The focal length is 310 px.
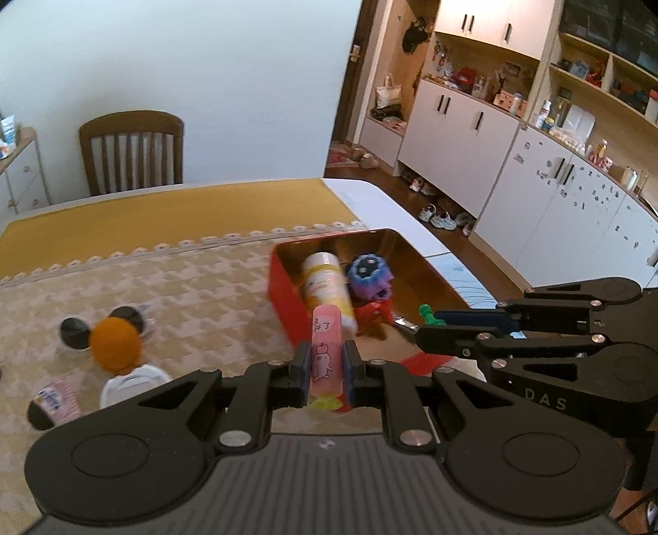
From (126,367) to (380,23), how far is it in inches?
125.79

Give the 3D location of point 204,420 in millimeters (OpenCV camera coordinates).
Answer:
(-33, 39, 71)

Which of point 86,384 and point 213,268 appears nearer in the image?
point 86,384

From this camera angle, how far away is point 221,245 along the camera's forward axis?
411 millimetres

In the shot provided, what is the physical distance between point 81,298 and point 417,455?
0.399 m

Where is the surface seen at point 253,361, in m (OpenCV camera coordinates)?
(-0.073, 0.087, 0.293)

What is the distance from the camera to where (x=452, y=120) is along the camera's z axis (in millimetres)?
1951

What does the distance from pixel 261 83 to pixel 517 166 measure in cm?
159.0

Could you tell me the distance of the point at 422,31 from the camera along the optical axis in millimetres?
2155

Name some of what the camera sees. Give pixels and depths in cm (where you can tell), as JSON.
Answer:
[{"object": "red tin", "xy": [284, 296], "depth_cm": 31.3}, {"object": "pink tube", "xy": [325, 350], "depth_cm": 14.5}, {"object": "white cup", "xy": [132, 383], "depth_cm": 21.9}, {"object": "pink striped cup", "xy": [54, 405]}]

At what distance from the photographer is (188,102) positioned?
0.928 metres

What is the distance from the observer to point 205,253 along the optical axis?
39.3 centimetres

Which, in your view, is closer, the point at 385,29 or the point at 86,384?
the point at 86,384

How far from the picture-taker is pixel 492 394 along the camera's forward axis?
7.4cm

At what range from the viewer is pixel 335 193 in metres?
0.593

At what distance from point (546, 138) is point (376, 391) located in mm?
2016

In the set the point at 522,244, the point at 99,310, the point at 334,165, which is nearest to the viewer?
the point at 99,310

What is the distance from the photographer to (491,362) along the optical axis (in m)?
0.126
